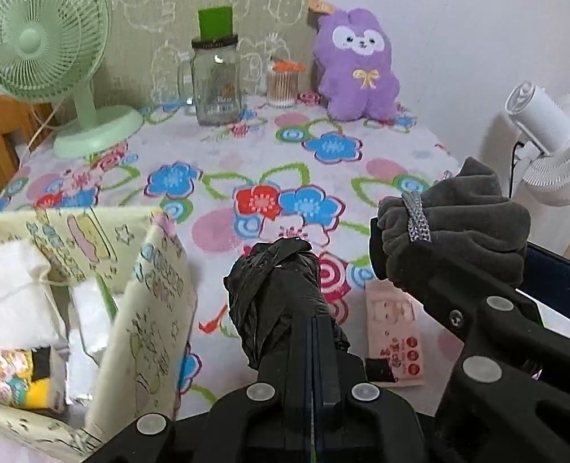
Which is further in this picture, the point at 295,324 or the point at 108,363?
the point at 108,363

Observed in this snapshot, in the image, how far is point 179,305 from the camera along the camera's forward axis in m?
0.230

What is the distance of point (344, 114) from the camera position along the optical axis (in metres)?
0.534

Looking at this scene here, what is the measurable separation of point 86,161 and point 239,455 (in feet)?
1.762

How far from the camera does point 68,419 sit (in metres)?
0.188

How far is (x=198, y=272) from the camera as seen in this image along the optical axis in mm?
306

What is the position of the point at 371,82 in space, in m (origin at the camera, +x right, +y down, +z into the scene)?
(0.137, -0.242, 0.513)

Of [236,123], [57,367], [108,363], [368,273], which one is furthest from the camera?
[236,123]

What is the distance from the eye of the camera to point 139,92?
24.12 inches

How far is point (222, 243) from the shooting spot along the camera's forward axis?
1.093 ft

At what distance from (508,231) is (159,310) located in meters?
0.182

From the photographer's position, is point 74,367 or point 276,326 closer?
point 276,326

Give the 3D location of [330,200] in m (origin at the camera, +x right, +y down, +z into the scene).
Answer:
(0.050, -0.034, 0.381)

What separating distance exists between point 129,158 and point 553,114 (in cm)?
79.0

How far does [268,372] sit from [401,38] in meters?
0.699

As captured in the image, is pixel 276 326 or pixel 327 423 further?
pixel 276 326

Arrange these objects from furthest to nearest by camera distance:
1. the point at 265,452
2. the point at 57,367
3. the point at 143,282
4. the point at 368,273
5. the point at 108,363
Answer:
the point at 368,273 > the point at 57,367 > the point at 143,282 > the point at 108,363 > the point at 265,452

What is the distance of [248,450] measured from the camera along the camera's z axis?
65 millimetres

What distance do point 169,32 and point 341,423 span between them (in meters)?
0.670

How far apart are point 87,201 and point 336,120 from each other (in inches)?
15.62

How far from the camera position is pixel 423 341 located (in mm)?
246

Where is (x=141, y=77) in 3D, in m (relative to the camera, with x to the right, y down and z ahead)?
(-0.285, -0.300, 0.594)

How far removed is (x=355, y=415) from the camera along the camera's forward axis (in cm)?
7.3
